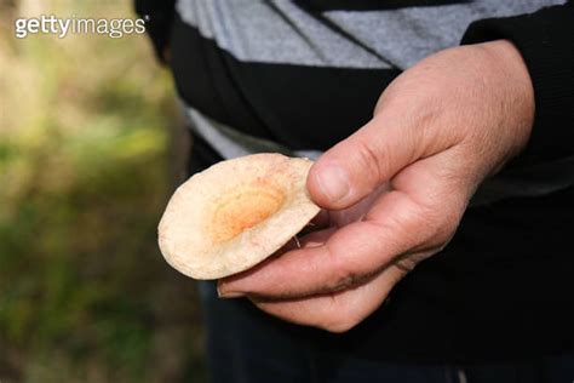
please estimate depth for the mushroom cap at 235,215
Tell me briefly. Roughly 478 millimeters from the viewpoint.
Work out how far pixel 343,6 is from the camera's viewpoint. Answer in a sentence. It's roughly 516 millimeters from the lens.
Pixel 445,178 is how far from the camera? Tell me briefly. Depth: 454 millimeters.
